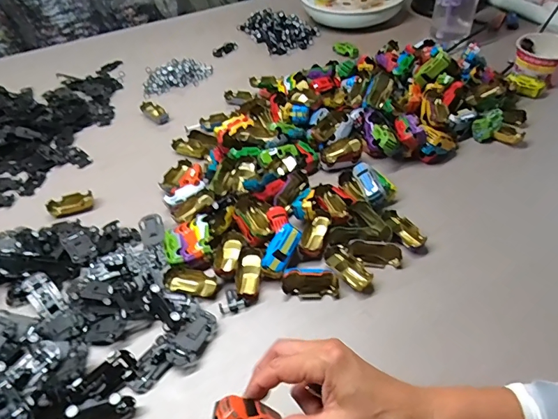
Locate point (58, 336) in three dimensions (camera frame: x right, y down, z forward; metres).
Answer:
(-0.243, 0.140, 0.459)

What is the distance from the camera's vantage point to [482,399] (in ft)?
1.03

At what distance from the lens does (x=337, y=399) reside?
0.30 metres

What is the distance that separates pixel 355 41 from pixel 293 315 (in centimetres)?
67.5

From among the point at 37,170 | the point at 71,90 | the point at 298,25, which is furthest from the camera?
the point at 298,25

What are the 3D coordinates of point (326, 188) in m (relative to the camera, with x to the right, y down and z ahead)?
(0.066, -0.030, 0.587)

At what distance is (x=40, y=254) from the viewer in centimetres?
53.4

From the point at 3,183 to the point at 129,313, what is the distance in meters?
0.38

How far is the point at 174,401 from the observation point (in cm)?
41.9

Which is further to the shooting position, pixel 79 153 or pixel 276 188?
pixel 79 153

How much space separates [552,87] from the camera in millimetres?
708

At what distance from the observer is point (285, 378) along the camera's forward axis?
318 millimetres

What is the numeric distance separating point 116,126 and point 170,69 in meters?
0.17

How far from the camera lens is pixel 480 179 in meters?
0.66

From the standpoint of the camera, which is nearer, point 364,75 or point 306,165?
point 306,165

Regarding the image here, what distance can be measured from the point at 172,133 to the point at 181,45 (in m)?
0.34

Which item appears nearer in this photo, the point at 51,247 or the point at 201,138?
the point at 51,247

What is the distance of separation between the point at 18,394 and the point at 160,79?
0.64 m

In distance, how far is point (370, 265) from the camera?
51.3 cm

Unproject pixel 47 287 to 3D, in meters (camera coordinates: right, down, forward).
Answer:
(-0.281, 0.095, 0.506)

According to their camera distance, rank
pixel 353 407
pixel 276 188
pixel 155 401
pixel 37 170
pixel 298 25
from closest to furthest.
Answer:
pixel 353 407 < pixel 155 401 < pixel 276 188 < pixel 37 170 < pixel 298 25

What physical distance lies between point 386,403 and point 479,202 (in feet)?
1.52

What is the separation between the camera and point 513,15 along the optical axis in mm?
904
